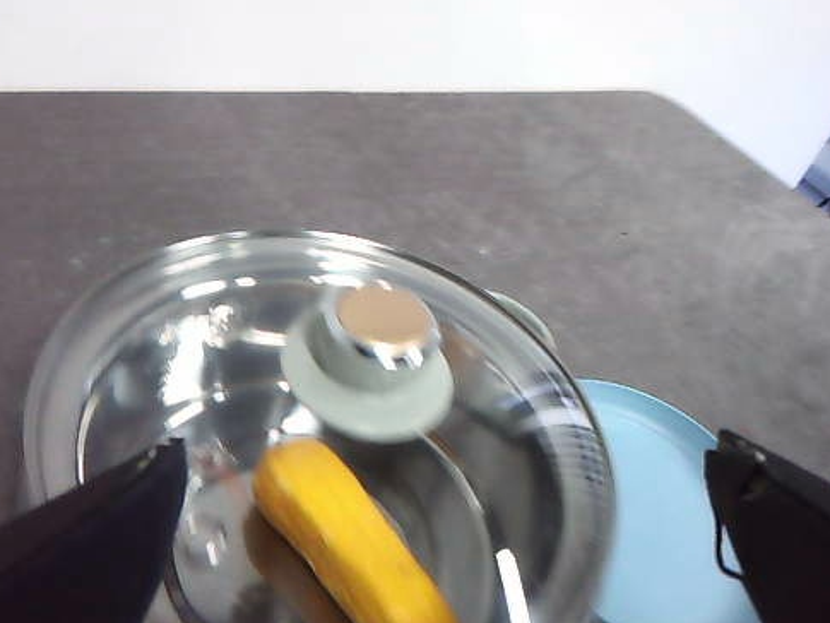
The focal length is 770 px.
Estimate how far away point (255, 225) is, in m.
0.632
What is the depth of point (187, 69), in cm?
75.4
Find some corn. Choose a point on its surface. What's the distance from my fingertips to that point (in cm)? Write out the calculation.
Where the fingertips would meet: pixel (450, 459), depth ~ 13.3 cm
Corn: pixel (358, 550), depth ~ 35.0 cm
Forward = object depth - fingertip depth = 35.0 - 13.3 = 21.7 cm
Right of the fingertips ~ -4.1 cm
Down from the fingertips ~ 8.5 cm
Straight-line distance = sqrt(forward**2 + right**2 + down**2) = sqrt(21.7**2 + (-4.1)**2 + 8.5**2) = 23.7 cm
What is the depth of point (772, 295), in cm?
79.9
